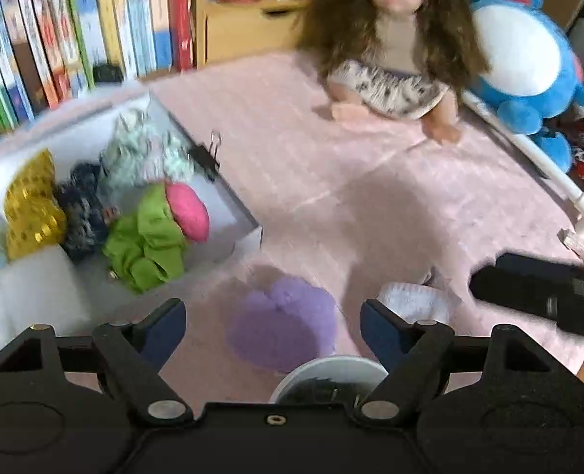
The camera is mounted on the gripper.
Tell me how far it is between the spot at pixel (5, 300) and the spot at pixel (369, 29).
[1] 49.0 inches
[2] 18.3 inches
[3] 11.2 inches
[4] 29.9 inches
2
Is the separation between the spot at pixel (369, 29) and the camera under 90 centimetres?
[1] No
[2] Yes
2
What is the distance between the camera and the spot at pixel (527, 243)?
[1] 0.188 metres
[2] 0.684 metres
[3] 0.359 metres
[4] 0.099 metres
3
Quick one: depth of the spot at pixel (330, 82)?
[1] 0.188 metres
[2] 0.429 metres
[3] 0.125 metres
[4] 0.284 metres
2
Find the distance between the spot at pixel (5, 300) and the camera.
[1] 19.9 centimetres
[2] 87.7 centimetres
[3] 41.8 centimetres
1
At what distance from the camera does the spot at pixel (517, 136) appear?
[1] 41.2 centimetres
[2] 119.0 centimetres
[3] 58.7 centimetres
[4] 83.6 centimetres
1
